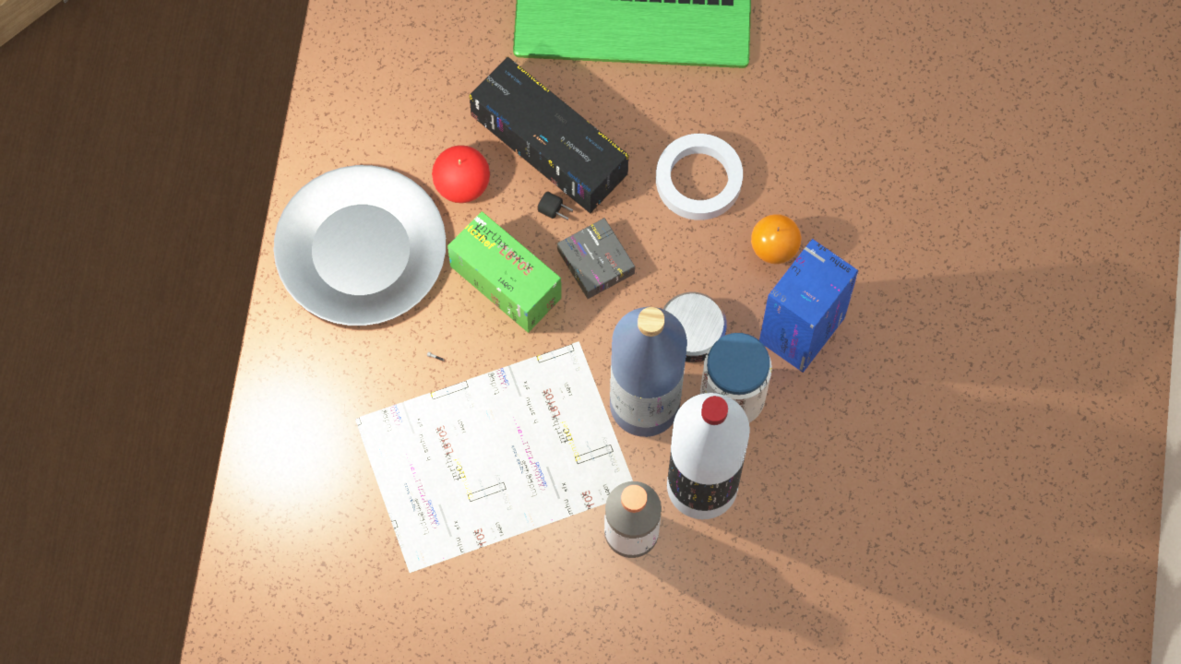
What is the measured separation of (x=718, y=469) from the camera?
2990mm

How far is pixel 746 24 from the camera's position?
133.99 inches

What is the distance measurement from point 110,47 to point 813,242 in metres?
1.651

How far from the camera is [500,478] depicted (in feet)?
10.524

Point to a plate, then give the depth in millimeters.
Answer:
(359, 244), 3306 millimeters

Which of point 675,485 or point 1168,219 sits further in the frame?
point 1168,219

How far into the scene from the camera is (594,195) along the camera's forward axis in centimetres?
328.1

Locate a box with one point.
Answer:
(807, 305)

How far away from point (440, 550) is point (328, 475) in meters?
0.170

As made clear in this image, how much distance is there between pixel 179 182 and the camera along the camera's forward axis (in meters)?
4.251

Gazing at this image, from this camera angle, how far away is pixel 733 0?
11.200 ft

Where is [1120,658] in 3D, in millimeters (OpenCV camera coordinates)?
(641, 396, 3135)

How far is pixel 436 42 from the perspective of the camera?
11.174 feet

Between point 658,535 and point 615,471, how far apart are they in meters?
0.102

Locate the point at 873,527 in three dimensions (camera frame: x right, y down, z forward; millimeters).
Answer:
(348, 241, 3189)

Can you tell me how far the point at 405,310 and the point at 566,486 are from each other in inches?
11.95

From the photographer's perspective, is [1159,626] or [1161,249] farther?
[1161,249]

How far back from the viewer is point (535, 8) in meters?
3.410
